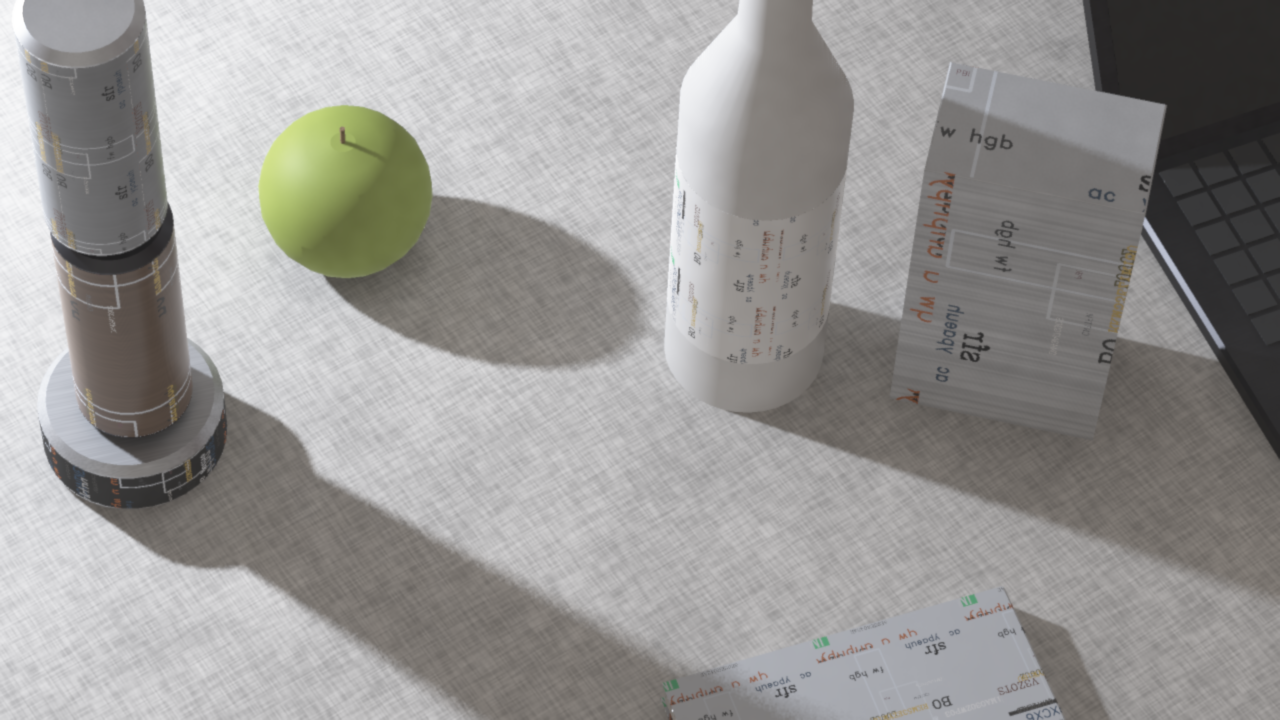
Question: From where this photo was taken, how far away is the point at (1132, 30) in centimeters?
Answer: I'd say 183 cm.

Question: From where this photo was taken, how far away is the box seen at (1024, 249) in centimeters?
Answer: I'd say 167 cm.

Question: From where this photo was taken, how far away is the point at (1189, 58) in centimeters?
Answer: I'd say 185 cm.

Question: From where this photo was taken, how far away is the point at (358, 63) in centimeters?
Answer: I'd say 190 cm.

Question: From where this photo was taken, how far away is the can seen at (127, 334) in centimeters?
Answer: I'd say 165 cm.

Question: From where this photo was taken, how far away is the point at (711, 28) in centimeters?
Answer: I'd say 192 cm.

Question: How far away from the viewer does the point at (1245, 604) sit in centimeters?
Answer: Approximately 173 cm.

